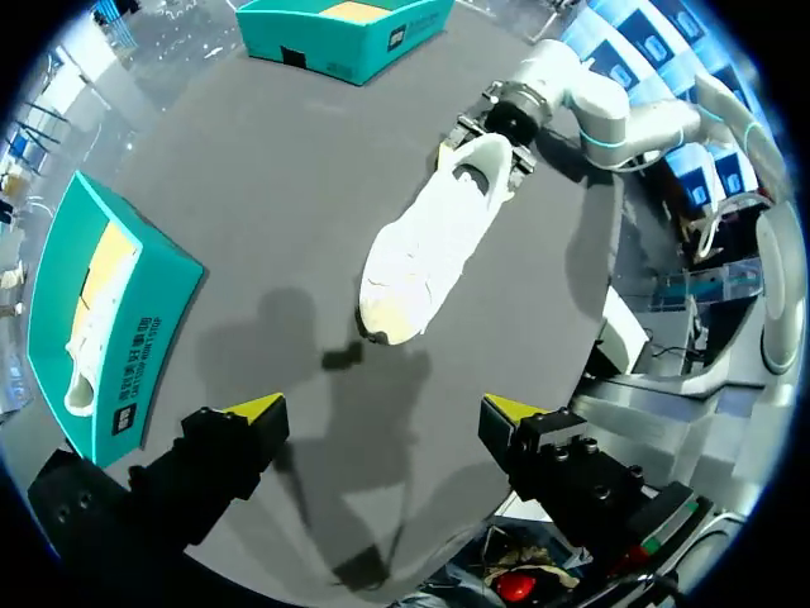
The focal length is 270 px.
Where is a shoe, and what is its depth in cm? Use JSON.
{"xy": [424, 247], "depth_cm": 27.9}
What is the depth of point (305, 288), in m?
0.33
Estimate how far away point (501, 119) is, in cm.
27.7
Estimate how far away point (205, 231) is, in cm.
31.0
